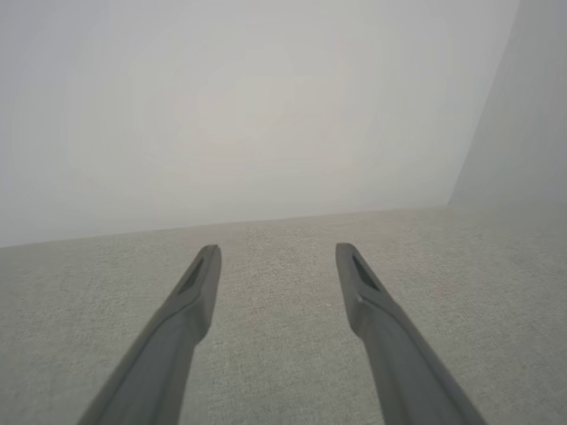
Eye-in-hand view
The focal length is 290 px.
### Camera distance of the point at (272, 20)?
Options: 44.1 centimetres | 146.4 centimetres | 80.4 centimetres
44.1 centimetres

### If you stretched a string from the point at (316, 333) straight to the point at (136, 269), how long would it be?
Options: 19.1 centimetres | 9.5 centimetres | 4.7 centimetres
19.1 centimetres

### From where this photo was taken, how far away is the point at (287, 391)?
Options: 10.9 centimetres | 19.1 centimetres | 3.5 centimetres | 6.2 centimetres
19.1 centimetres

